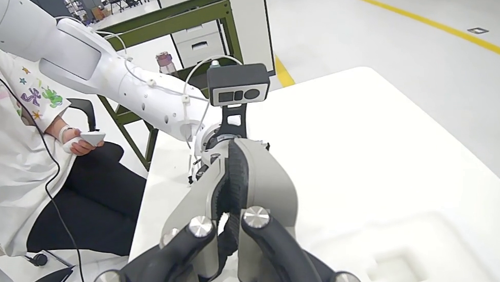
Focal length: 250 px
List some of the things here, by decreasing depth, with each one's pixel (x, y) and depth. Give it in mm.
white drawer cabinet: [191, 52], 1931 mm
white drawer cabinet: [208, 28], 1813 mm

